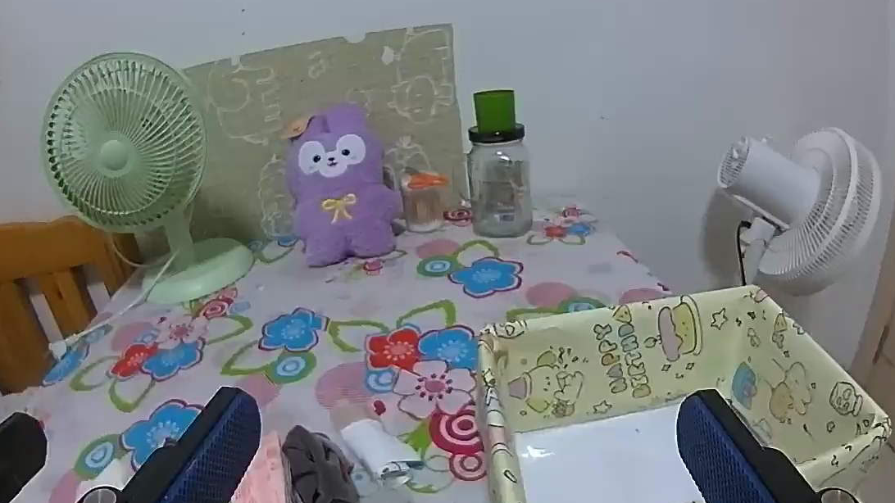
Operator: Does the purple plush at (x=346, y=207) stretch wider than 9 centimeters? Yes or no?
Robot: Yes.
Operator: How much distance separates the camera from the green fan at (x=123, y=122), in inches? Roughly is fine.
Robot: ~18 inches.
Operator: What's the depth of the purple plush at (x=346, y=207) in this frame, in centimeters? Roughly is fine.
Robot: ~62 centimeters.
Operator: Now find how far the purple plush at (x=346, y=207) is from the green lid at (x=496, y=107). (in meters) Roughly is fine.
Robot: ~0.22 meters.
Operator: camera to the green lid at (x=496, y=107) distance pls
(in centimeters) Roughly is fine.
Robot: ~60 centimeters.
